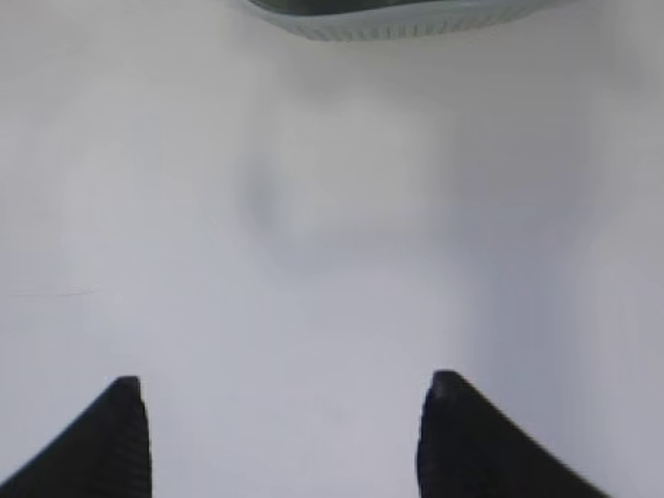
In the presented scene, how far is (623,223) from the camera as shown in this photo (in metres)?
0.329

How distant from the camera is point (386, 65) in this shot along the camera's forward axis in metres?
0.334

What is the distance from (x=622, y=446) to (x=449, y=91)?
18.4 centimetres

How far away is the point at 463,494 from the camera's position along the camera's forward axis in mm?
99

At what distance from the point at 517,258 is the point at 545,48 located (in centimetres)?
9.7

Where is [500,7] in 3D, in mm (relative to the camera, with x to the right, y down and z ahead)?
(59, -85, 250)

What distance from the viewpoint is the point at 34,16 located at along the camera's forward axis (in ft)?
1.147

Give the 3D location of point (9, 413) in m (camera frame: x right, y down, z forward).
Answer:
(-0.173, 0.088, 0.365)

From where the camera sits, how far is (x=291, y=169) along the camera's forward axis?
1.122 feet

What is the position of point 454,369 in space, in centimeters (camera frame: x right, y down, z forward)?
(5.9, 5.8, 34.0)

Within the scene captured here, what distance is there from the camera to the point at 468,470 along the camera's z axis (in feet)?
0.315

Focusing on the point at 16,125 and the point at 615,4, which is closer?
the point at 615,4

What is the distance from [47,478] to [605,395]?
302 mm

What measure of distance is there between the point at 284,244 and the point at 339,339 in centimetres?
5.4

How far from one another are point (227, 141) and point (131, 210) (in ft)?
0.203

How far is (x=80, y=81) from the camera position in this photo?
0.350m

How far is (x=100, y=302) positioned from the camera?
1.168ft

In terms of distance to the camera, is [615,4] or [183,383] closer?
[615,4]

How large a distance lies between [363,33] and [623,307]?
17.2cm

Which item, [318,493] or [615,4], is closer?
[615,4]

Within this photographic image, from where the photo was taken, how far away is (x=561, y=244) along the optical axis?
1.089 ft
